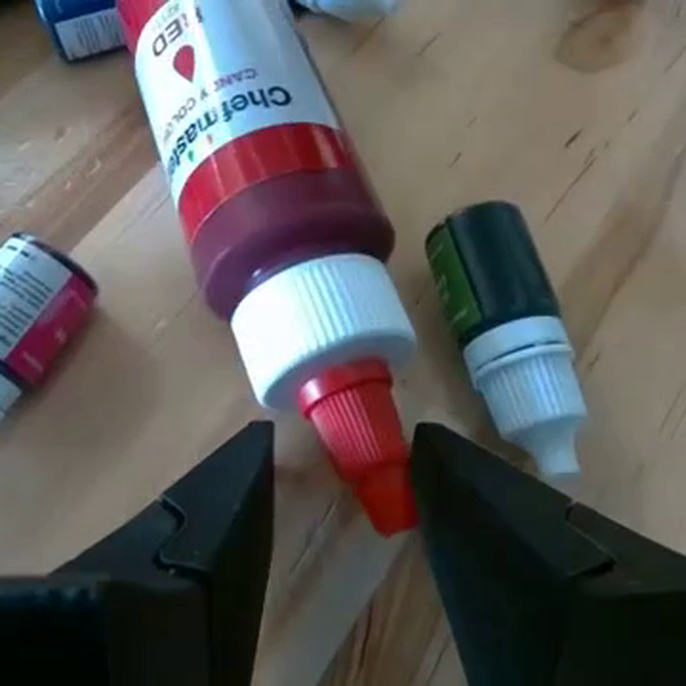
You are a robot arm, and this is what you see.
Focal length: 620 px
(1) Sweeping a ruler's edge top-to-bottom across the picture, which object does it meet first, the pointed red cap at <363, 429> or the red bottle at <254, 172>?
Solution: the red bottle
(2) Viewing this image upside down (turned, not mirrored), which side of the red bottle at <254, 172> is the pointed red cap at <363, 429> on, right or left?
Solution: left
(3) If a strip of tape covers one side edge of the picture far enough to hide the red bottle at <254, 172> but not the pointed red cap at <363, 429>, which edge is it on: left or right?
Solution: left
